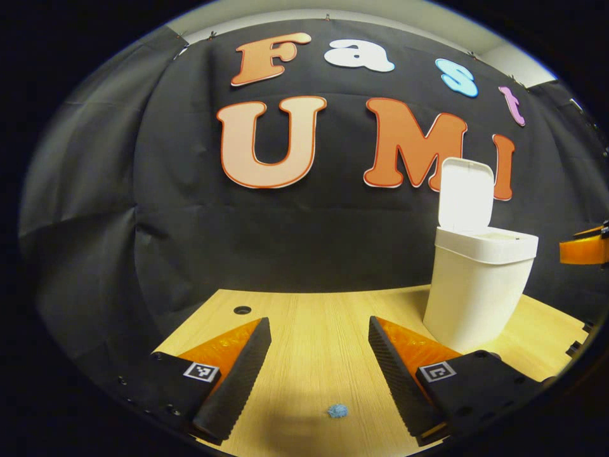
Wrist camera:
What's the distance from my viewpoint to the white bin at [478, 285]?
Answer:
It's about 9.6 in away.
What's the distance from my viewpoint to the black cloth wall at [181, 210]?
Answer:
It's about 22.3 in away.
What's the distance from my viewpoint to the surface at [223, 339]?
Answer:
It's about 4.2 in away.
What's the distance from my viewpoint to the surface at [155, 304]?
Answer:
It's about 18.6 in away.
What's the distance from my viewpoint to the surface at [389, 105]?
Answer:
It's about 18.5 in away.
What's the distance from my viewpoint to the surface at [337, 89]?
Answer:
It's about 18.9 in away.
